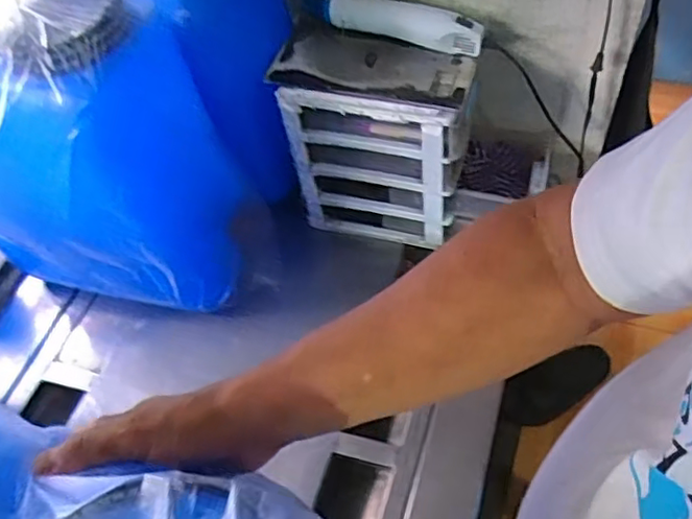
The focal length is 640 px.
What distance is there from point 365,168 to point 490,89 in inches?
7.34

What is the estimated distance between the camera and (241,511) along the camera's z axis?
31.2cm

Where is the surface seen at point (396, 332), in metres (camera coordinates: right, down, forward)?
(0.031, 0.042, 0.368)

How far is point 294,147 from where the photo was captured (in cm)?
81.8

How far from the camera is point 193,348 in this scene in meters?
0.88

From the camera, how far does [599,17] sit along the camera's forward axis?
2.216ft

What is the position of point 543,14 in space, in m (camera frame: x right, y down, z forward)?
(0.228, -0.281, 0.700)

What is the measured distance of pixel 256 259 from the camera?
87.9cm

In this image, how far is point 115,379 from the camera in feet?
2.83

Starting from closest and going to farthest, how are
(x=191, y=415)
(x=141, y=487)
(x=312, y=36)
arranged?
(x=141, y=487)
(x=191, y=415)
(x=312, y=36)

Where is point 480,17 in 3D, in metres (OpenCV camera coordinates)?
(0.163, -0.287, 0.737)

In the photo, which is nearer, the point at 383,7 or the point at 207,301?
the point at 383,7

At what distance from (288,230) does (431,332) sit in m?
0.56

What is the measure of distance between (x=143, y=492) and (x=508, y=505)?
1092 millimetres

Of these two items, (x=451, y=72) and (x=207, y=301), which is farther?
(x=207, y=301)

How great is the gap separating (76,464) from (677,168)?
346 millimetres

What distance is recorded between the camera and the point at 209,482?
1.063ft

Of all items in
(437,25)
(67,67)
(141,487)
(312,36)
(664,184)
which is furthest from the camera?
(312,36)

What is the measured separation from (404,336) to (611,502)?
0.14 meters

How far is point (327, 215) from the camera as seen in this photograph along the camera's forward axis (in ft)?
2.98

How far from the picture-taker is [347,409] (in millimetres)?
392

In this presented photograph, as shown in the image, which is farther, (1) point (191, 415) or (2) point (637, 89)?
(2) point (637, 89)

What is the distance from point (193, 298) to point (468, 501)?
1.361ft
